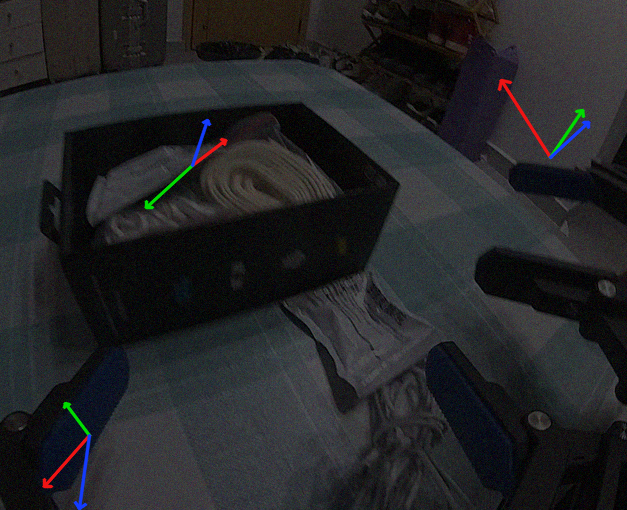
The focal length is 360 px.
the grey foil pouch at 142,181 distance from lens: 17.5 cm
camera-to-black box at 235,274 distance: 17.3 cm
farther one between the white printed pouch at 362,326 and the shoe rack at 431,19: the shoe rack
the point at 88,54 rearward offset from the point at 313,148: 104.6 cm
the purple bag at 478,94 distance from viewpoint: 118.7 cm
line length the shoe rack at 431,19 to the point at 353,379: 161.2 cm
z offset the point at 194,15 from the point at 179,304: 166.2 cm
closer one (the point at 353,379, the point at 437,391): the point at 437,391
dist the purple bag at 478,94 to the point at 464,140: 21.1 cm
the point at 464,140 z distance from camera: 133.5 cm
